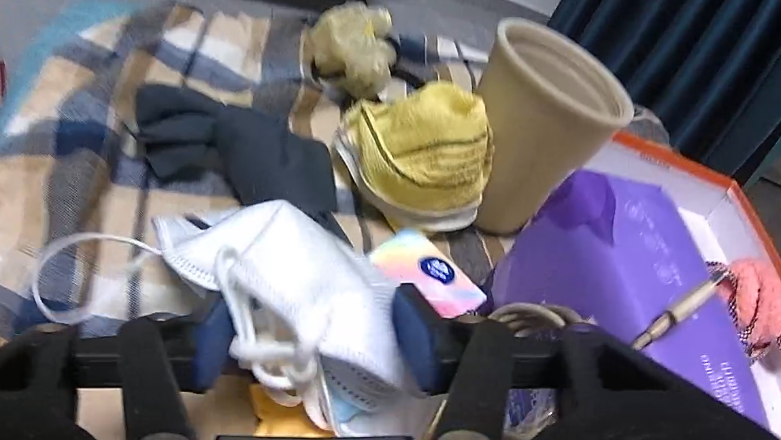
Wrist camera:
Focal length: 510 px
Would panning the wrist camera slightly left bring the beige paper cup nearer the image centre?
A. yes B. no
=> B
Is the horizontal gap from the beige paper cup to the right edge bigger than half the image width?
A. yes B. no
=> B
